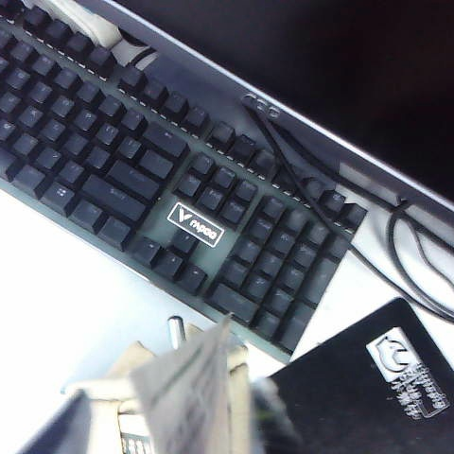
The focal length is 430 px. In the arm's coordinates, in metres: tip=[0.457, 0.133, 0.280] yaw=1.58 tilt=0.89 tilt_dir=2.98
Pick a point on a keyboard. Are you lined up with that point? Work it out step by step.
Keyboard: at (85, 137)
Where the gripper would land if lowered straight down: (132, 375)
Offset right in the image: about -0.049 m
Offset up in the image: about 0.168 m
Image right, in the arm's axes = (cos(yaw), sin(yaw)) = (cos(1.58), sin(1.58)) = (-0.009, 1.000)
Image up, in the arm's axes = (-sin(yaw), cos(yaw)) = (-1.000, -0.009)
Move = offset right * image right + offset up * image up = -0.049 * (-0.009, 1.000) + 0.168 * (-1.000, -0.009) = (-0.168, -0.051) m
Goal = tip + move = (0.457, 0.133) + (-0.168, -0.051) = (0.289, 0.082) m
Length of the move = sqrt((-0.168)^2 + (-0.051)^2) = 0.176 m
Lined up (within 0.02 m)? 0.176 >= 0.02, so no
